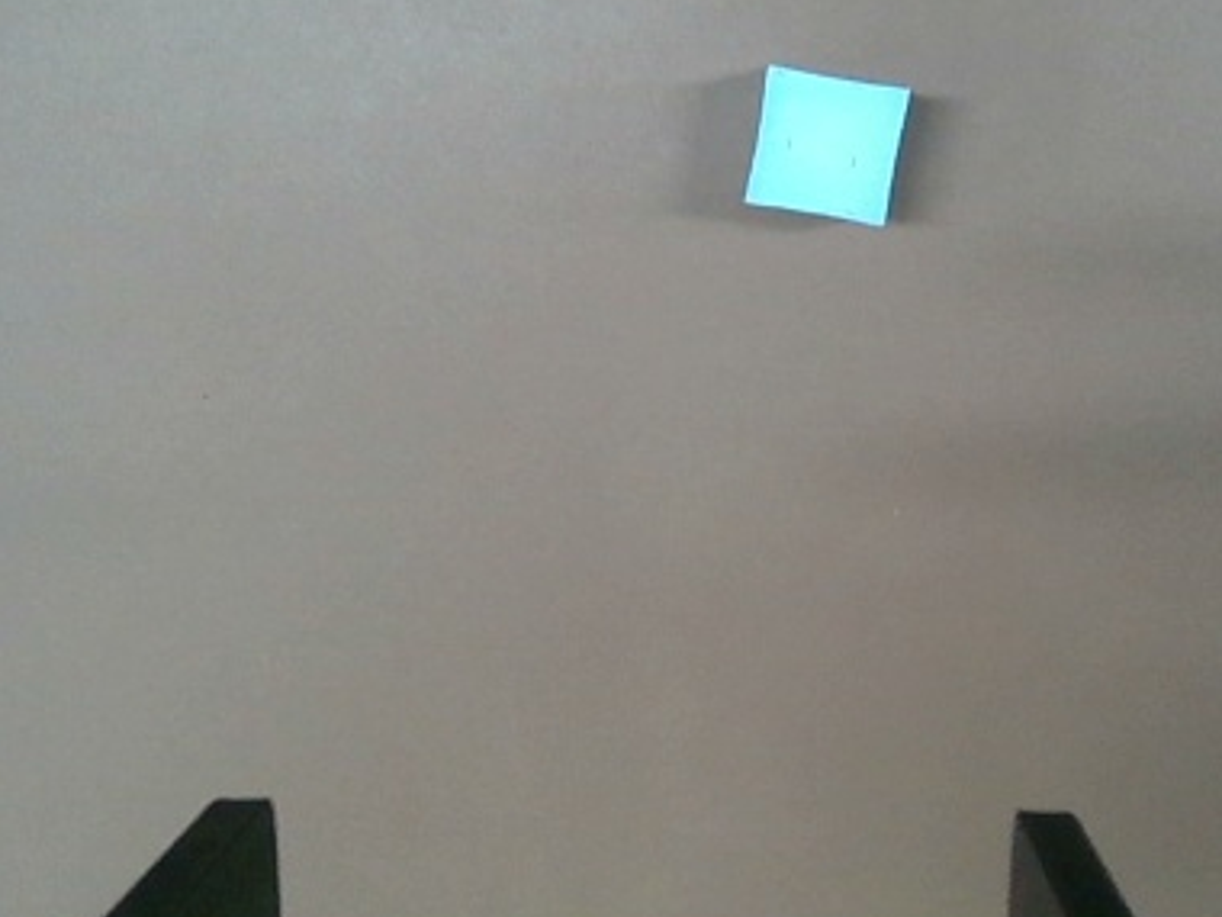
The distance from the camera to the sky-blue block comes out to 536 millimeters.
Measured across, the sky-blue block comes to 60 millimeters.
